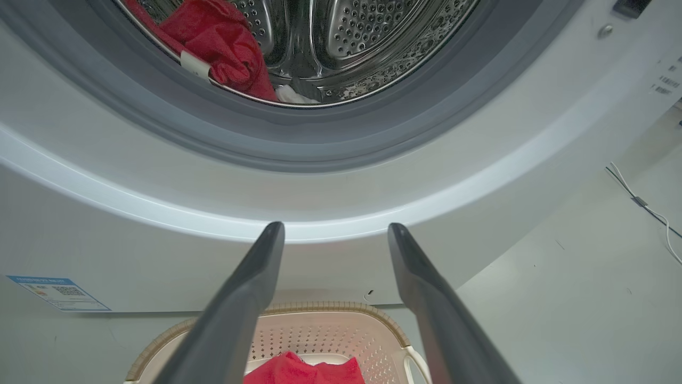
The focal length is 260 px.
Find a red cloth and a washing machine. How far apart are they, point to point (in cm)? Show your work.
Red cloth: at (285, 369), depth ~ 32.0 cm
Washing machine: at (501, 92), depth ~ 17.6 cm
Offset across the image ~ 33.6 cm
Depth offset = 32.0 - 17.6 = 14.4 cm
Distance = sqrt(offset across the image**2 + depth offset**2) = sqrt(33.6**2 + 14.4**2) = 36.6 cm
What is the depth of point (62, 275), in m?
0.249
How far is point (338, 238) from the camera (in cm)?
25.4
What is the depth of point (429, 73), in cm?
19.3
